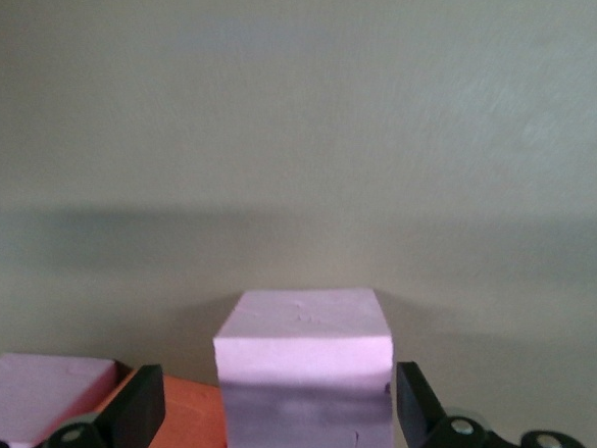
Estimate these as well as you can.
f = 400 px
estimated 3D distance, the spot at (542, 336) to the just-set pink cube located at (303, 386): 13.2 centimeters.
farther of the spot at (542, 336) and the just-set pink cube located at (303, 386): The spot at (542, 336).
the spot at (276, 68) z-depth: 18.5 centimeters.
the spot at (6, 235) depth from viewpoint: 20.6 centimeters.
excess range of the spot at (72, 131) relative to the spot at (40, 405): 2.6 centimeters.
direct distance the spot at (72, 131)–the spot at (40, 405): 12.7 centimeters.
